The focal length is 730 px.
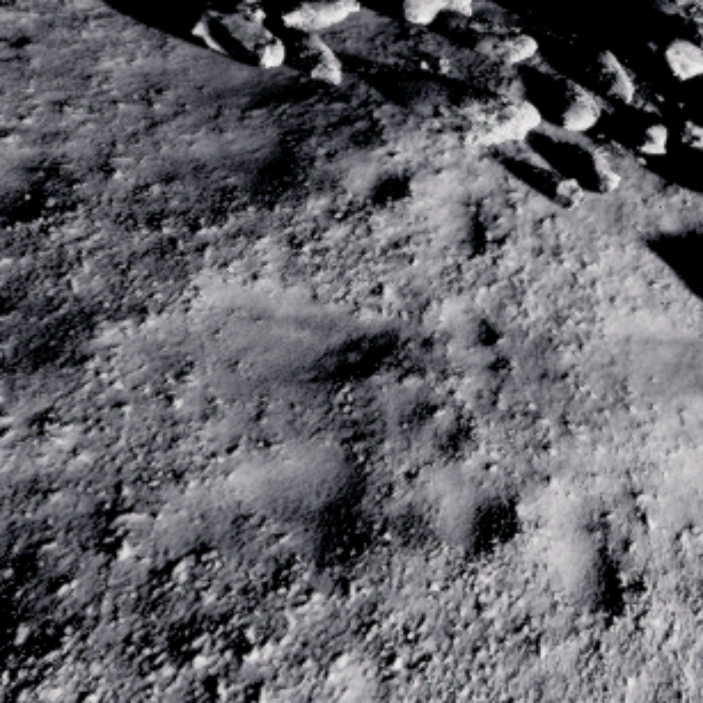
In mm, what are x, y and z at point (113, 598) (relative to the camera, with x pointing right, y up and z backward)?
(-1392, -1484, -4396)

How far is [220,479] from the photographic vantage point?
205 inches

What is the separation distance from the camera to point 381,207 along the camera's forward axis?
317 inches

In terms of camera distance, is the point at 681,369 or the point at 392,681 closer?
the point at 392,681

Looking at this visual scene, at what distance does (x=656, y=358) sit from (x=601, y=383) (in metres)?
1.01

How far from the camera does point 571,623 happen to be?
4.96 m

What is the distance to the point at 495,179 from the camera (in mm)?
8956

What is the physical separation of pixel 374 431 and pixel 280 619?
1.86 m

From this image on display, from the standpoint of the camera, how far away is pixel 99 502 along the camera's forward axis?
16.1 ft

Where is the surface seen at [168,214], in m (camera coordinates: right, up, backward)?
(-1.60, 1.16, -7.34)

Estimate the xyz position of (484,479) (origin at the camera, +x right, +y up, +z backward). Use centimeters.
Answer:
(108, -104, -574)

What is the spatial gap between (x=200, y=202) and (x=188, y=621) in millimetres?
4341

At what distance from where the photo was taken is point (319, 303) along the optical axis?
6.92m

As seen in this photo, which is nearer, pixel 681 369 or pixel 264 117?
pixel 681 369

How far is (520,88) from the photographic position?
10.5 meters

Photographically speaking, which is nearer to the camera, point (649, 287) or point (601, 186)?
point (649, 287)

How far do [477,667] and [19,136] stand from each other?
6.36 m

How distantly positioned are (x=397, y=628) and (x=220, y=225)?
4245 millimetres

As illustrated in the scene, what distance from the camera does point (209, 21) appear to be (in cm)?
968

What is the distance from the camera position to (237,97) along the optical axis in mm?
9022

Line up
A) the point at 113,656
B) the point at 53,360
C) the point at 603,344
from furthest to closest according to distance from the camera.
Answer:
the point at 603,344, the point at 53,360, the point at 113,656

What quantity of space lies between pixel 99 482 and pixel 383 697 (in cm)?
232

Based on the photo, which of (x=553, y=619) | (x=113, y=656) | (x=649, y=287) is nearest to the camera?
(x=113, y=656)
